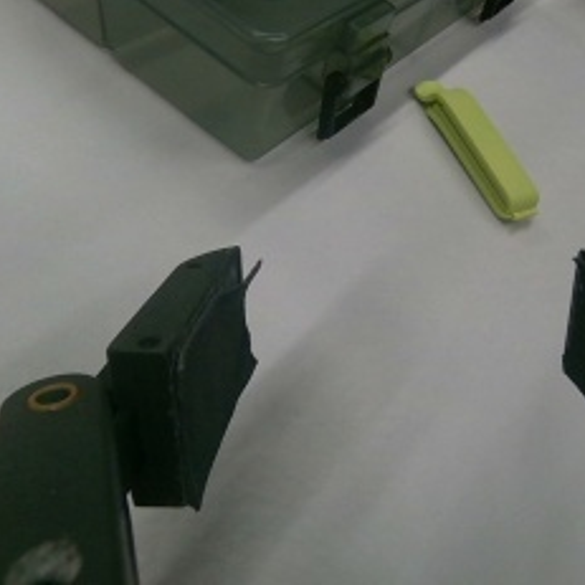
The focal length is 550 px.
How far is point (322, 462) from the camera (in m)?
0.13
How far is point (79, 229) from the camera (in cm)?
14.5
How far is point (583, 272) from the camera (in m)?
0.09
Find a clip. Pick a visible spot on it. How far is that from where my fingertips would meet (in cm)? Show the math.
Where the fingertips would meet: pixel (401, 291), depth ≈ 11.2 cm
Clip: pixel (477, 150), depth ≈ 18.5 cm
Forward = object depth - fingertip depth = 18.5 - 11.2 = 7.3 cm
Right of the fingertips ≈ 3.2 cm
Down from the fingertips ≈ -4.6 cm
Total distance = sqrt(forward^2 + right^2 + down^2) = sqrt(7.3^2 + 3.2^2 + (-4.6)^2) = 9.2 cm
